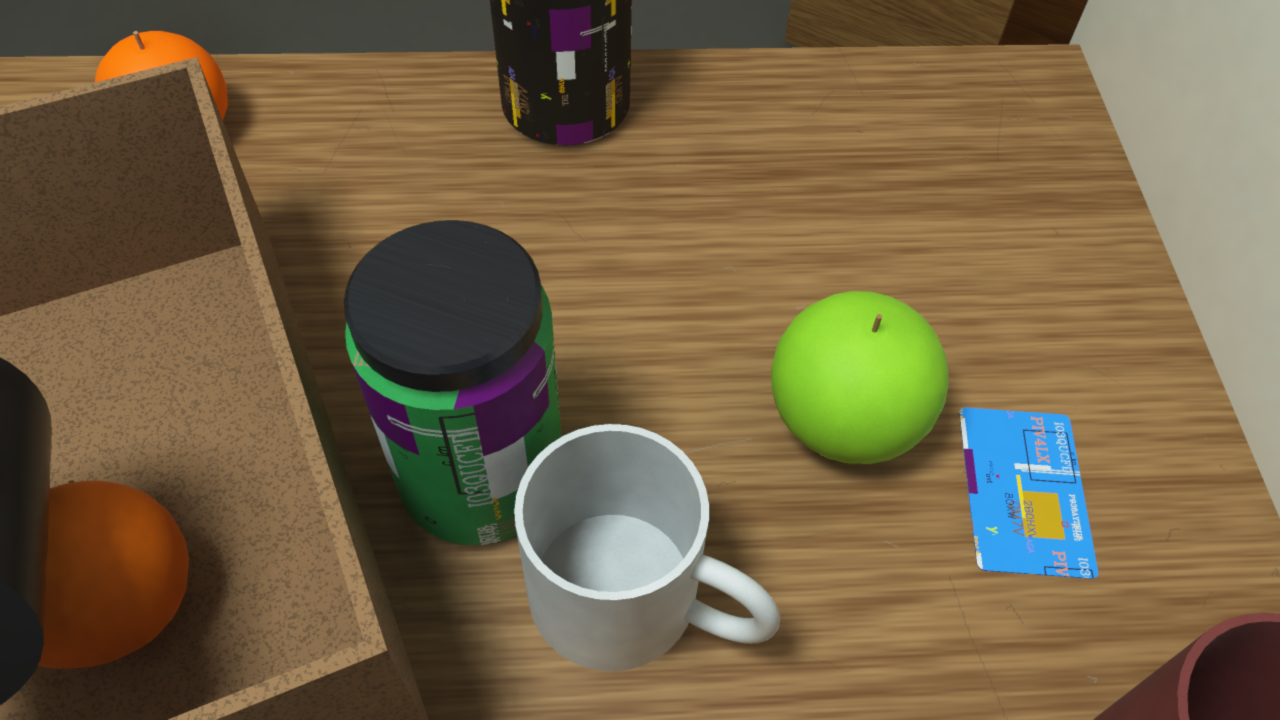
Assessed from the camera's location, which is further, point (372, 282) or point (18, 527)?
point (372, 282)

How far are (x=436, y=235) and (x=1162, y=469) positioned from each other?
35.8 centimetres

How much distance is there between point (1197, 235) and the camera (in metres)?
0.557

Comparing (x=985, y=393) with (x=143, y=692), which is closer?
(x=143, y=692)

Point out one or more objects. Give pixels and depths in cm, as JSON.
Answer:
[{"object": "mug", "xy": [624, 540], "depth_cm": 47.8}, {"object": "card", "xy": [1026, 494], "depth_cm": 49.9}]

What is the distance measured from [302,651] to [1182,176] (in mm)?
501

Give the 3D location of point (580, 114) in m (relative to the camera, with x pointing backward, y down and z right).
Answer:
(-0.598, -0.138, -0.033)

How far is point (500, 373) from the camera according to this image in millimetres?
379

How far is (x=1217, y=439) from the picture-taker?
1.703 ft

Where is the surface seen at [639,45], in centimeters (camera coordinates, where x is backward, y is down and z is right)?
(-169.9, -50.2, -0.1)

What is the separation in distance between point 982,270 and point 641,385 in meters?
0.200

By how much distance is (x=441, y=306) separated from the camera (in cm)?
38.0

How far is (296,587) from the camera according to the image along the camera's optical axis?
1.519ft

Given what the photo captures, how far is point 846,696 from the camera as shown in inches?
17.49

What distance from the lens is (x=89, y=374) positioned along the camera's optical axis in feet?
1.716

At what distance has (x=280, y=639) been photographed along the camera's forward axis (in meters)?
0.450

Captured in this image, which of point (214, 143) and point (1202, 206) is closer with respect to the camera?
point (214, 143)

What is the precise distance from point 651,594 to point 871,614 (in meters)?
0.127
